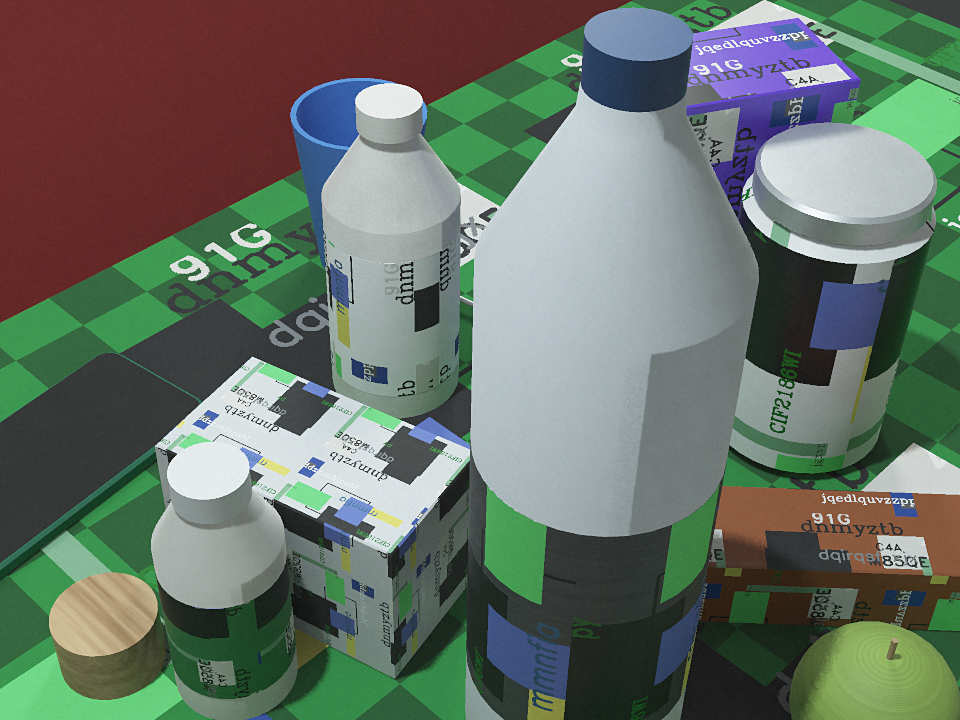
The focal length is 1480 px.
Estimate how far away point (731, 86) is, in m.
0.668
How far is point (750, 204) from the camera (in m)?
0.655
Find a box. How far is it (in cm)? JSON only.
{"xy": [346, 507], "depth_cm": 58.9}
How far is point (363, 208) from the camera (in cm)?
66.8
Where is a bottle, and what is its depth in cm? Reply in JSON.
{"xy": [603, 396], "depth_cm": 43.7}
